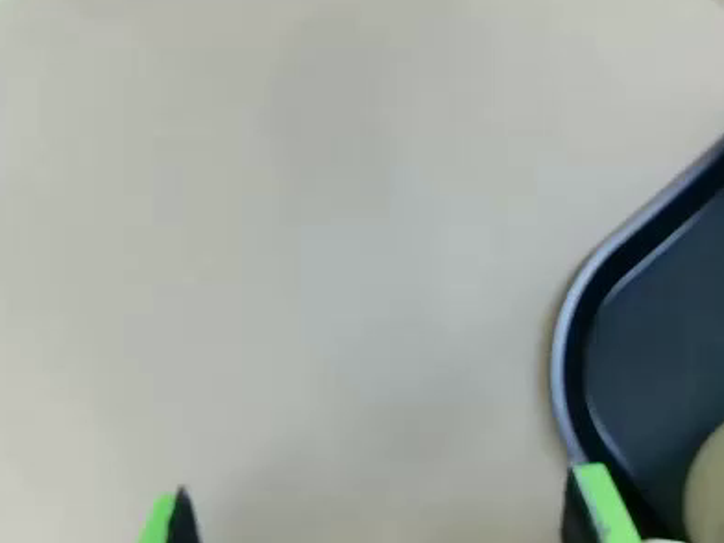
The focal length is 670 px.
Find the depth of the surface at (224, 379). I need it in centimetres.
It's roughly 24.7 centimetres from the lens.
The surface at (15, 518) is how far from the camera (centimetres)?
25.0 centimetres, roughly.
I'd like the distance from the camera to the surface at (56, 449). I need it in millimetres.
252 millimetres from the camera.
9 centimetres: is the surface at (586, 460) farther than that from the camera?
yep
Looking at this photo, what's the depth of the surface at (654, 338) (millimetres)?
Somewhere near 225 millimetres.
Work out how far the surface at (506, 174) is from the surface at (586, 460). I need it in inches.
Approximately 4.2 inches.
